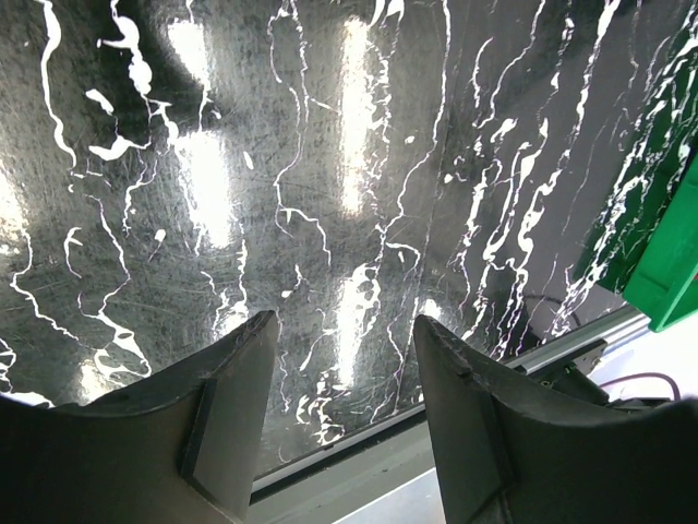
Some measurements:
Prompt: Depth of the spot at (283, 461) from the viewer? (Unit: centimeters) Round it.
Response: 39 cm

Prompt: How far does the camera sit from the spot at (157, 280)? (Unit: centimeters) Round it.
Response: 23 cm

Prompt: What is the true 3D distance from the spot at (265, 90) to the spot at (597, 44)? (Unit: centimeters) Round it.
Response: 25 cm

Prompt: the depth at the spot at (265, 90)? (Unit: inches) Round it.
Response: 8 in

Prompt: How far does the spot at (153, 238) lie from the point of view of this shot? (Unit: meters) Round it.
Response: 0.22 m

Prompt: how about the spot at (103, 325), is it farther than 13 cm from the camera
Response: Yes

